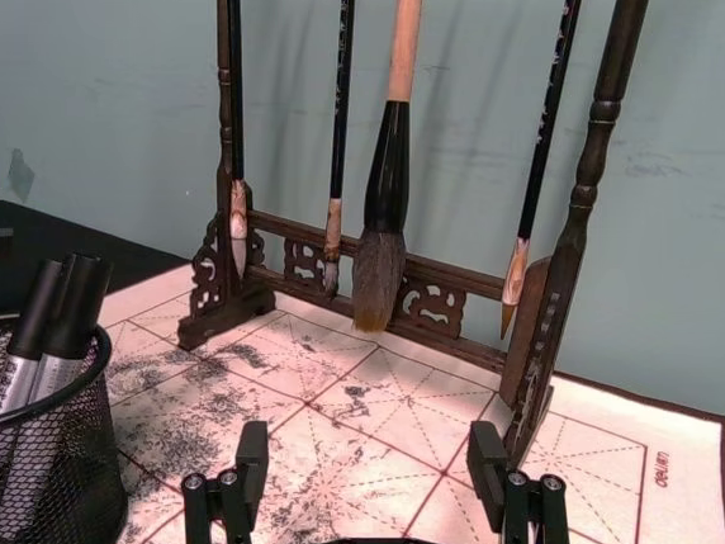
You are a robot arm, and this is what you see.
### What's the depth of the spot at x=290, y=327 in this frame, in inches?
The depth is 16.9 in.

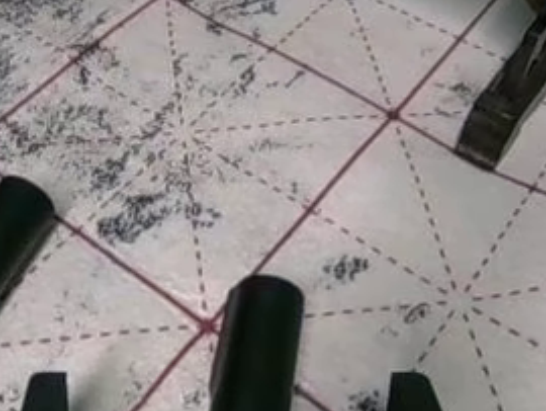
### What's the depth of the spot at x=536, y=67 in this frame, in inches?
The depth is 9.8 in.

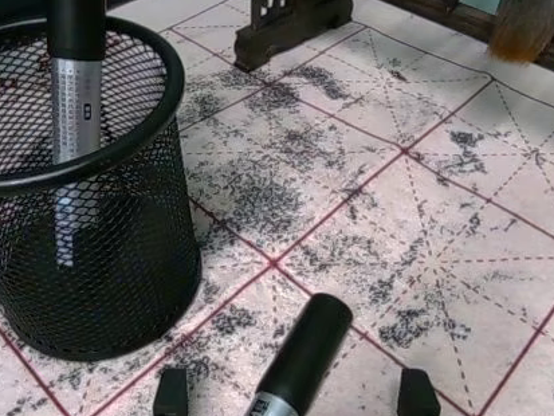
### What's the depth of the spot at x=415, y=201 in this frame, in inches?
The depth is 10.1 in.

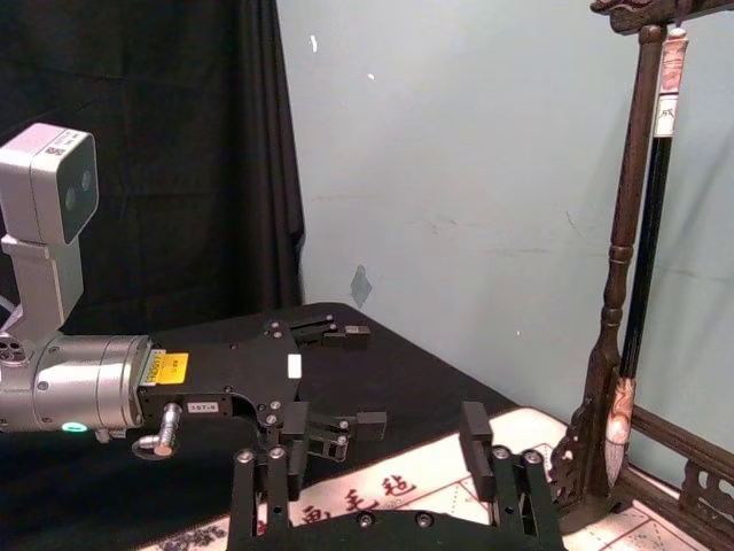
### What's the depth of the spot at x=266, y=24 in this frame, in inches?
The depth is 32.8 in.

